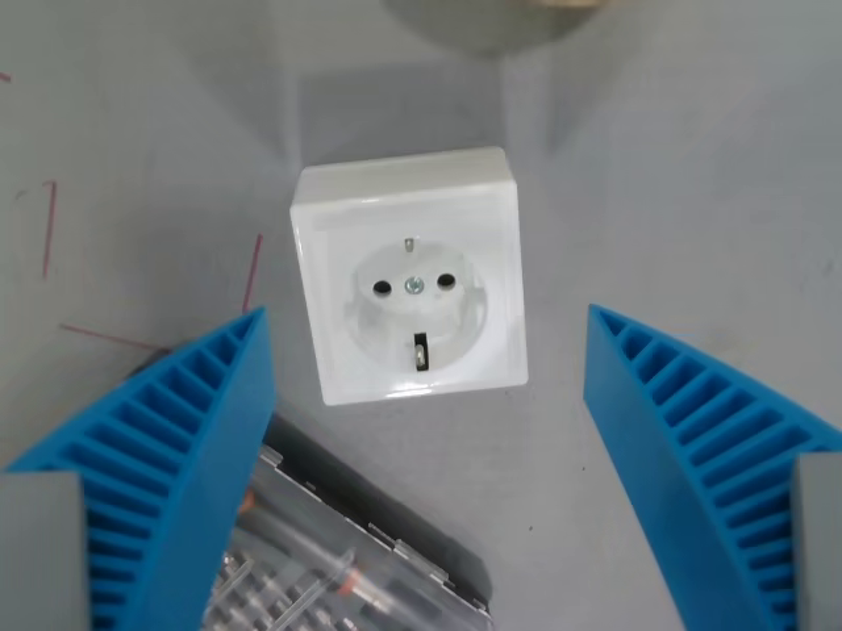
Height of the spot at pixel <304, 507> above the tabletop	0.018m
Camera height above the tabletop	0.253m
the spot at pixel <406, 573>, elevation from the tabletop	0.017m
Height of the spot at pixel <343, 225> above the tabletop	0.047m
